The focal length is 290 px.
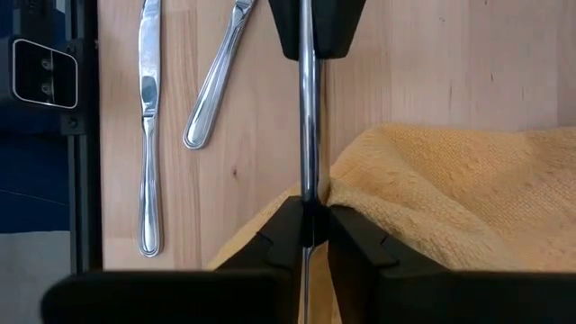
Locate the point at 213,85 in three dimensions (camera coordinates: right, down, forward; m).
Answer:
(-0.054, -0.055, 0.215)

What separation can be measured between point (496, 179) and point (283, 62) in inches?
6.03

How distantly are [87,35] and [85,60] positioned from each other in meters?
0.02

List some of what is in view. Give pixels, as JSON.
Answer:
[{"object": "yellow cloth", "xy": [423, 181]}]

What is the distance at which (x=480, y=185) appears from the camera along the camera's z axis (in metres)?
0.17

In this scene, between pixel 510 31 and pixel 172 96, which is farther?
pixel 172 96

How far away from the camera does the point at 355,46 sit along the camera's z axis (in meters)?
0.20

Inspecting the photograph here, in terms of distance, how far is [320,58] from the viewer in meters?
0.09

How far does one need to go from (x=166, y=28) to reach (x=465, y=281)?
25.5 cm

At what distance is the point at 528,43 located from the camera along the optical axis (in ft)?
0.56

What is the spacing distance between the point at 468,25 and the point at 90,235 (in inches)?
12.64

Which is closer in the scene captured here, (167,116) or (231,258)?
(231,258)

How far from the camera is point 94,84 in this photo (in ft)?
0.79

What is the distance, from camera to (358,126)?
19.5cm

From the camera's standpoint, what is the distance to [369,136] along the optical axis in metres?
0.18

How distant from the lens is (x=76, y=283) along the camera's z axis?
0.03 metres

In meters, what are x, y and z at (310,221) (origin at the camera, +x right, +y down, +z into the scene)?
(0.008, 0.020, 0.095)

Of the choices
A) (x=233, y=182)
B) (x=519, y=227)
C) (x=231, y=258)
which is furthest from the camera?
(x=233, y=182)
